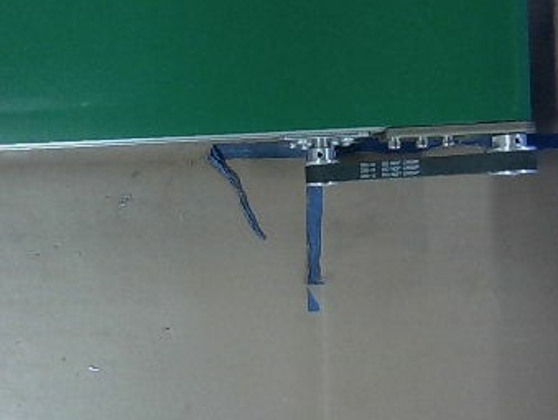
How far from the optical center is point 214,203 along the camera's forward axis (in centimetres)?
47.8

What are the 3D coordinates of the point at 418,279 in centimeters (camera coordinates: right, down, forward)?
(8.8, 4.3, 48.0)

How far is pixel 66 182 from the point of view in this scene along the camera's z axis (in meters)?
0.476

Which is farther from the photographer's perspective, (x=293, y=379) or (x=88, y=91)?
(x=293, y=379)

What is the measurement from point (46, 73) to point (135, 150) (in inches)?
3.33

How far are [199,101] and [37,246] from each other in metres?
0.152

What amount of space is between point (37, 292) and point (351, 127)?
0.732 feet

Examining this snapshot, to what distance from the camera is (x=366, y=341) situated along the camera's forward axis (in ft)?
1.572

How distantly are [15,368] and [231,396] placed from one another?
137mm

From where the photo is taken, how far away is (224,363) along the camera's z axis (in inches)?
18.81

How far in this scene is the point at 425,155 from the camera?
42.7 cm

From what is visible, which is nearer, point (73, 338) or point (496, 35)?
point (496, 35)

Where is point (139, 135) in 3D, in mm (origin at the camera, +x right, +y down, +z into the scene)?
(-74, -39, 406)

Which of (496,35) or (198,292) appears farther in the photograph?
(198,292)

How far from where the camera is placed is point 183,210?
0.478m

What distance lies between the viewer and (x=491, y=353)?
1.576ft

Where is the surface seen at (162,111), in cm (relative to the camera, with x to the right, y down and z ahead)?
(-6.2, -5.2, 40.7)

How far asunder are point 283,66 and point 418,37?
0.239 ft

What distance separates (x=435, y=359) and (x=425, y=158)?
13.8cm

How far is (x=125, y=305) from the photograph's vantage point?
47.7 cm

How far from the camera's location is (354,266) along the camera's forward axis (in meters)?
0.479
